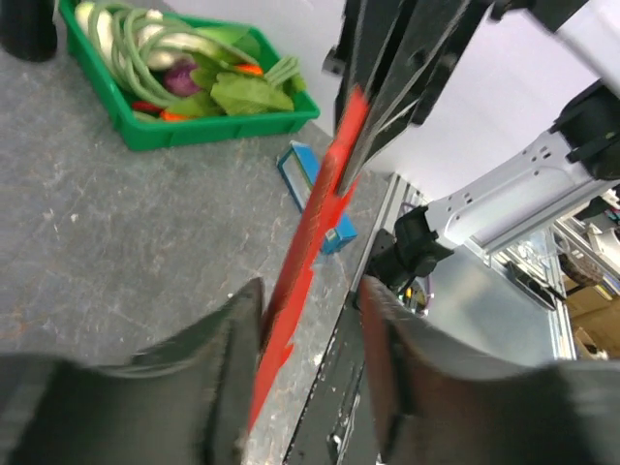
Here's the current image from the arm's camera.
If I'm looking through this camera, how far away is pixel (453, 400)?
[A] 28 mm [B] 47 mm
B
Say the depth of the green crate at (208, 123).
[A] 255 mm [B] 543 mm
B
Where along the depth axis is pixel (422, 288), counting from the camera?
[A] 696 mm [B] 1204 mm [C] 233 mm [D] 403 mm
A
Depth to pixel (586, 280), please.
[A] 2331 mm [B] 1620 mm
B
